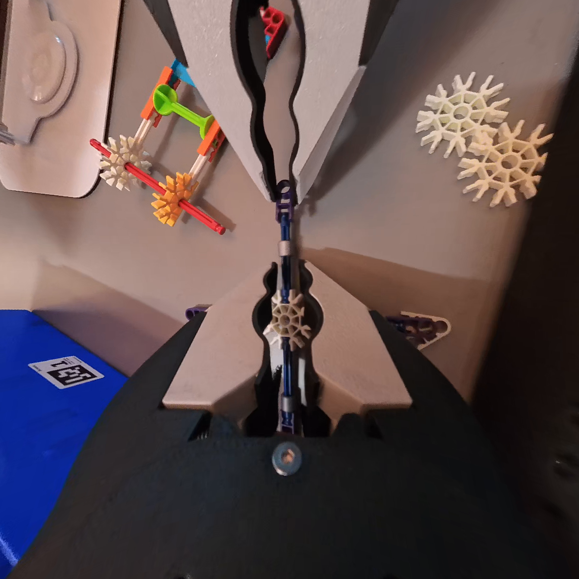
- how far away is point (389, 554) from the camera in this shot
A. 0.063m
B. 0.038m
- B
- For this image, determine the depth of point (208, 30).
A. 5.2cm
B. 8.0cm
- B
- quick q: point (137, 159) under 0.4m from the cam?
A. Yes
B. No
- A
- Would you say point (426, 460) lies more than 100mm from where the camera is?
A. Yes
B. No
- B
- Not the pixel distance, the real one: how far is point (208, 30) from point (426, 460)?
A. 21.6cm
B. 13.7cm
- B
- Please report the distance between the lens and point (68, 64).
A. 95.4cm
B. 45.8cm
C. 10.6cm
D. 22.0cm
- D
